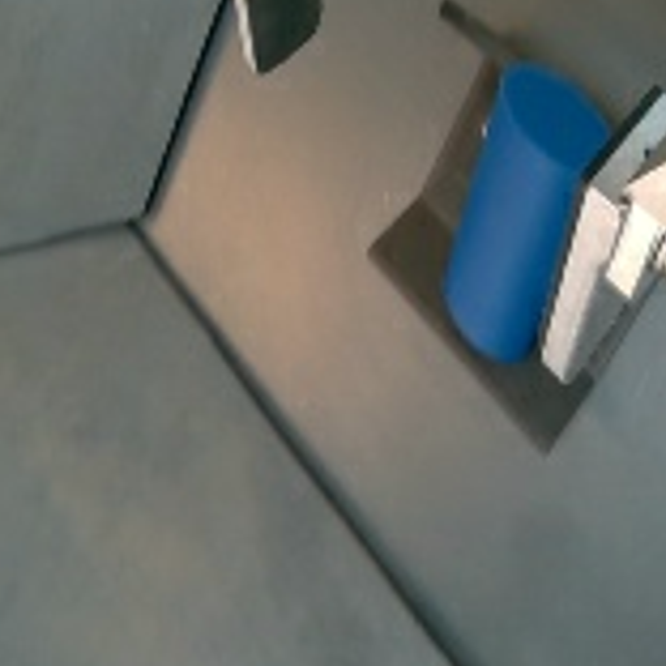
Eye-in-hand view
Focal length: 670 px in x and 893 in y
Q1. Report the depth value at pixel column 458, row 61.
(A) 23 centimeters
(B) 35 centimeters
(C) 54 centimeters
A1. B

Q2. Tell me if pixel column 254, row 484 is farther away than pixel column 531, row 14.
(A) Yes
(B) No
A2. A

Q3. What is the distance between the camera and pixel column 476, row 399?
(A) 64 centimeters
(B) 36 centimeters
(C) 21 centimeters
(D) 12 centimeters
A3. B

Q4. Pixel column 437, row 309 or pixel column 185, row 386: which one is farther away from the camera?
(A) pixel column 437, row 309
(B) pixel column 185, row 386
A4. B

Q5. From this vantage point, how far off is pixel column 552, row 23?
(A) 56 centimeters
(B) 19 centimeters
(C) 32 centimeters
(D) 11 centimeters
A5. C

